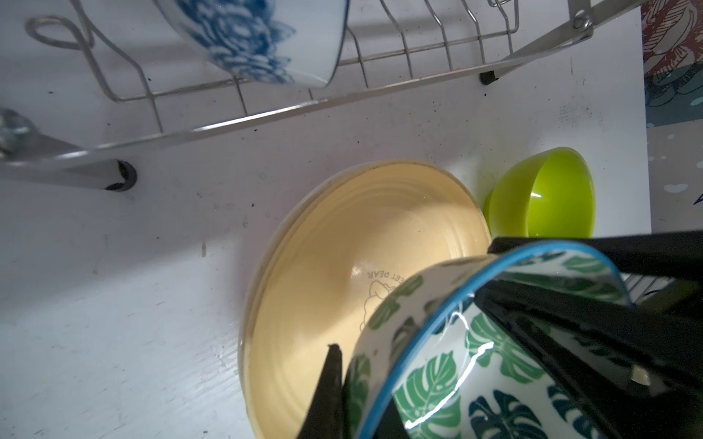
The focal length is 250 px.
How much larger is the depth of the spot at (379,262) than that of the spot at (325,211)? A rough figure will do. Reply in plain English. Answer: Approximately 5 centimeters.
